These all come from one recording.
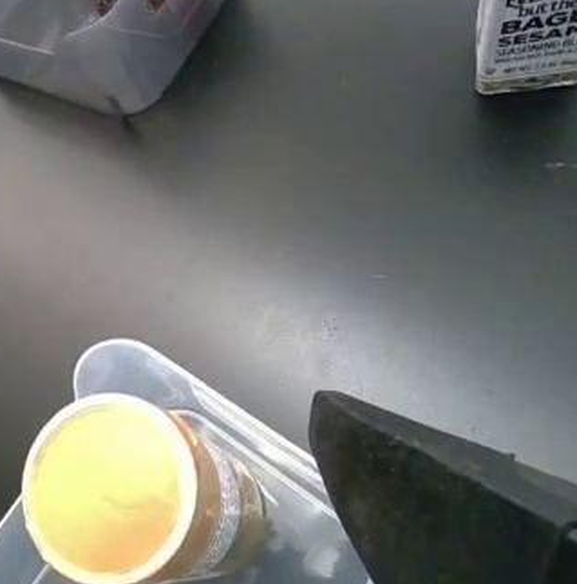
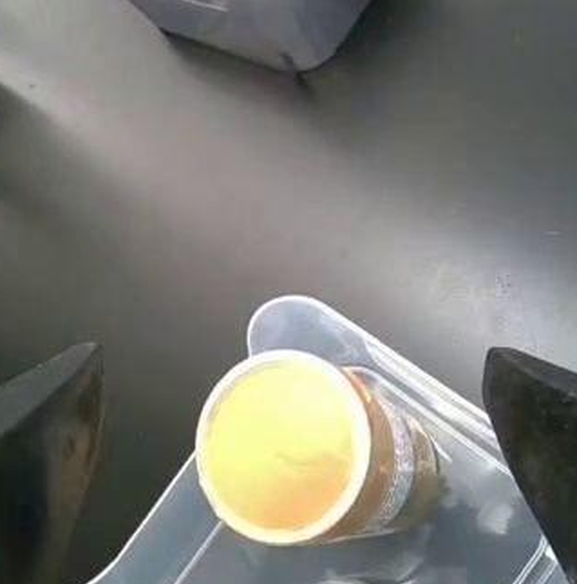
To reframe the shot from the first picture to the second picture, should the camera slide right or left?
left
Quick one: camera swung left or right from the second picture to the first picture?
right
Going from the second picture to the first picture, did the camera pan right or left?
right
